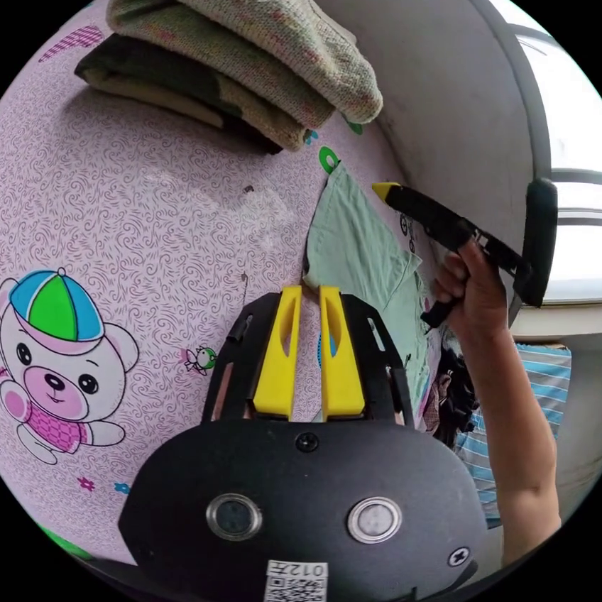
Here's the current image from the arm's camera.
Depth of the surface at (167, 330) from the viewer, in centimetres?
15 centimetres.
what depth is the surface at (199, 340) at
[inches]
7 inches.
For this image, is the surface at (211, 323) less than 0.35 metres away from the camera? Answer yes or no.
Yes.
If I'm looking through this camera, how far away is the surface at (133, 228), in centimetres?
13 centimetres.
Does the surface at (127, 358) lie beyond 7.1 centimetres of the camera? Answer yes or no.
Yes.
